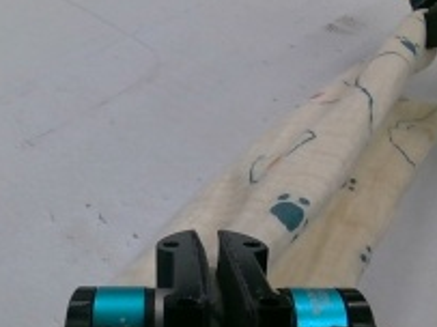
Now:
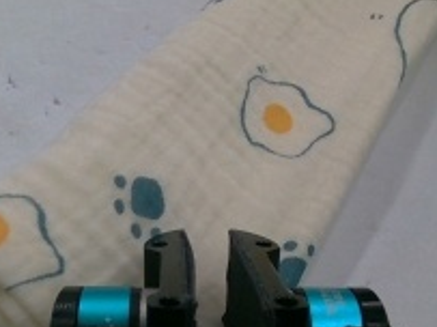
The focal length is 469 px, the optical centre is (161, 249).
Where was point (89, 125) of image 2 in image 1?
hidden
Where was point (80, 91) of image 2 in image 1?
[152, 228]
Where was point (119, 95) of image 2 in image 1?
hidden
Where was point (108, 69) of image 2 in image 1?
[171, 212]
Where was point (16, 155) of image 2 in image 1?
[108, 277]
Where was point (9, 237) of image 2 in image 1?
out of view
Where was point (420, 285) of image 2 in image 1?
out of view
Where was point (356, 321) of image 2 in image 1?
on the gripper
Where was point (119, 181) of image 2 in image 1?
hidden
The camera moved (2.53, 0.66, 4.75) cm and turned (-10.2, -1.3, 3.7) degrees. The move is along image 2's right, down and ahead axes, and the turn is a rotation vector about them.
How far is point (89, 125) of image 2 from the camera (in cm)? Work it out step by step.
Same point in image 1: hidden, so can't triangulate
Estimated depth ≈ 12.4 cm
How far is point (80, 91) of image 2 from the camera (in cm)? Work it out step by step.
Same point in image 1: (152, 228)
Lens distortion: small
Corrected for the turn = (152, 228) rotated by (10.2, 1.3, -3.7) degrees = (158, 143)
Shift in x = 158 - 80 = 78 px
Pixels from centre = 158 - 161 = -3 px
Depth = (focal length * move right - pixels from centre * move ahead) / shift = (469 * 2.53 - (-3) * 4.75) / 78 = (1186.57 - (-14.25)) / 78 = 1200.82 / 78 = 15.4 cm
